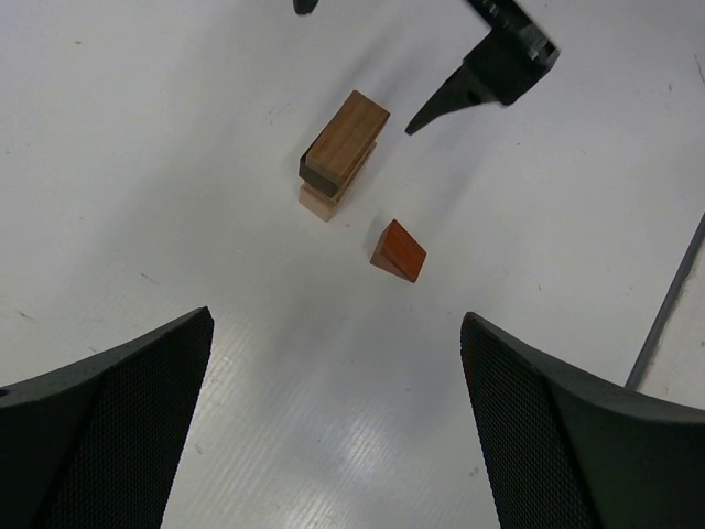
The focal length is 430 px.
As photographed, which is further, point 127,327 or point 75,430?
point 127,327

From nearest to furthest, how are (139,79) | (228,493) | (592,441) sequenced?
(592,441), (228,493), (139,79)

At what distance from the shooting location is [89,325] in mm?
315

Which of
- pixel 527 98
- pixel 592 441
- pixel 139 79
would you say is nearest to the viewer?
pixel 592 441

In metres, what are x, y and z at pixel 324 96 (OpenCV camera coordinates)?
(-0.023, -0.151, 0.381)

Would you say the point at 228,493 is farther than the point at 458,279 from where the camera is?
No

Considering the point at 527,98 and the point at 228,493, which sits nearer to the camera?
the point at 228,493

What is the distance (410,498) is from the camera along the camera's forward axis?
329mm

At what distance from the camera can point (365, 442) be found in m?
0.332

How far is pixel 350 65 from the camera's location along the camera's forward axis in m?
0.391

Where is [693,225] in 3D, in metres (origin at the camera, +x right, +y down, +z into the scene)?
(0.338, -0.041, 0.420)

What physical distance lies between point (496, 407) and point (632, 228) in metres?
0.384

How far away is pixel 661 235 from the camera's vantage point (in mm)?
412

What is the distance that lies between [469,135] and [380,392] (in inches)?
9.61

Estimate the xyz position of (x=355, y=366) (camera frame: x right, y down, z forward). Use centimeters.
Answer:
(0.3, 7.8, 34.1)

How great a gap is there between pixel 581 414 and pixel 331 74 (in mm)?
377

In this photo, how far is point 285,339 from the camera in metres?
0.337

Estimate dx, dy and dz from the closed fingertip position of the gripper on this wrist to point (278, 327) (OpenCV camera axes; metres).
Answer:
(-0.051, 0.030, 0.188)

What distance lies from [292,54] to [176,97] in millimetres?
108

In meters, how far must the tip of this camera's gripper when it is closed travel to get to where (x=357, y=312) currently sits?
0.201

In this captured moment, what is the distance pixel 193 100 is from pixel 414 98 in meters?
0.195

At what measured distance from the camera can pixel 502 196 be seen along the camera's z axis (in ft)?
1.283

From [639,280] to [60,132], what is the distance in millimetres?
518

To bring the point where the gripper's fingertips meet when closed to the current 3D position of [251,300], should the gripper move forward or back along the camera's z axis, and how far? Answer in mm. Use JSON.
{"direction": "forward", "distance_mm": 189}

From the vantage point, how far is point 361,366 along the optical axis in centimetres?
34.2

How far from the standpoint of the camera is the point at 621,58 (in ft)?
1.456

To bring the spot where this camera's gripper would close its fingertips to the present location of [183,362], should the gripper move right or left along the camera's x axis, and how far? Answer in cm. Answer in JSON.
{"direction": "left", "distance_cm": 4.2}
